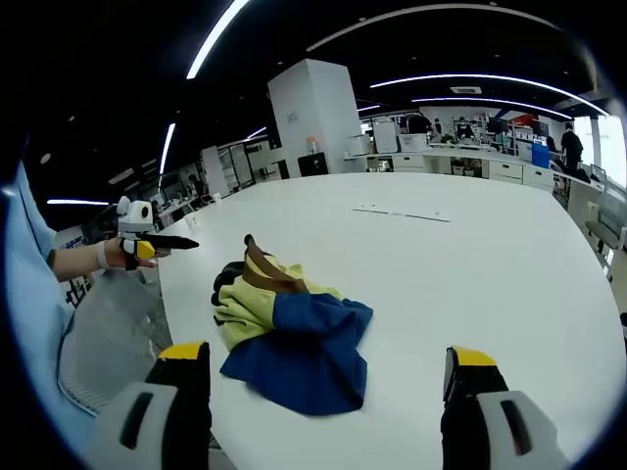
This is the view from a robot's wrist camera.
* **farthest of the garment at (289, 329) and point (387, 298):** Point (387, 298)
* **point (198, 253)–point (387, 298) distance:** 610 mm
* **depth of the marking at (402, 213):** 516 mm
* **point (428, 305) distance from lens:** 242 mm
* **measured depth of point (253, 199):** 1171 mm
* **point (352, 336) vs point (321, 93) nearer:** Point (352, 336)
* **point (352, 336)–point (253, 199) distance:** 1145 mm
